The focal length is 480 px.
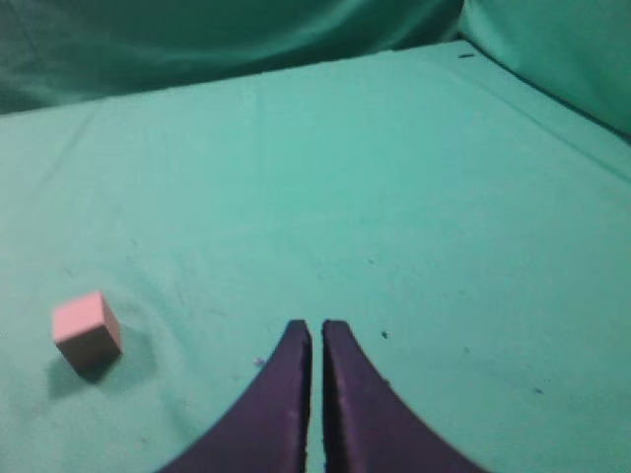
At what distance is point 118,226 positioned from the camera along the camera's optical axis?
0.392 metres

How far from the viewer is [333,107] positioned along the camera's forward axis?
54.5 centimetres

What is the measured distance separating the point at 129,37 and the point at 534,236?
0.504 meters

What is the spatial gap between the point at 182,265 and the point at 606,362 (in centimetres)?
27.6

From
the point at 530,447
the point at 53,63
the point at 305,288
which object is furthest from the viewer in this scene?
the point at 53,63

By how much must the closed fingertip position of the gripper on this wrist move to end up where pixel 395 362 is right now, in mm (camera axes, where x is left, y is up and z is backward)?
(-46, -57, -158)

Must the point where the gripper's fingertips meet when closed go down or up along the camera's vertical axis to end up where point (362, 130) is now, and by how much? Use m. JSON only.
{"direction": "up", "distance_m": 0.116}

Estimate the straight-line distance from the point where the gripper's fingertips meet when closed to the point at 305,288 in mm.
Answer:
204

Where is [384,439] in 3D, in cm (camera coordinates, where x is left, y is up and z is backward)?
(-0.9, -3.1, -6.9)

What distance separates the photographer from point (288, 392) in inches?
3.25

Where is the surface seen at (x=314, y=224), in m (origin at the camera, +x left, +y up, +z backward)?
(0.003, -0.004, -0.380)

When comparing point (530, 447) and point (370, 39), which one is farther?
point (370, 39)

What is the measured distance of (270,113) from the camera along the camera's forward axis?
544 millimetres

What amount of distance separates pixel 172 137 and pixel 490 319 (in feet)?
1.207

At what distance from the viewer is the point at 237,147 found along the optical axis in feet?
1.594

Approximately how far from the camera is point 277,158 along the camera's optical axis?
463mm

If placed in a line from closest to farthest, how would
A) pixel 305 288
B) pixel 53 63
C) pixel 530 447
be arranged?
pixel 530 447
pixel 305 288
pixel 53 63

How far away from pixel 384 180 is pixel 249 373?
21.5 cm

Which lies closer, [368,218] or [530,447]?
[530,447]

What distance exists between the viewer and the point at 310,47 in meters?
0.647

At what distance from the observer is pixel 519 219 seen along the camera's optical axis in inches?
14.93

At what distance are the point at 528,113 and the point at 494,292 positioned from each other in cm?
27.1

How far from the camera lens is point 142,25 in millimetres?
583

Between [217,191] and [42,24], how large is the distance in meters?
0.329

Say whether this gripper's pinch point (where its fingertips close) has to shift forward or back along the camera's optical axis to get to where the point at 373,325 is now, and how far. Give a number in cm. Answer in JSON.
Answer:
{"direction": "forward", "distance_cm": 17.7}

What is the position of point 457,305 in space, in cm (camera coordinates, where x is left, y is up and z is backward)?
(-9.0, -5.6, -31.0)

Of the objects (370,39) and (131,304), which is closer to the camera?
(131,304)
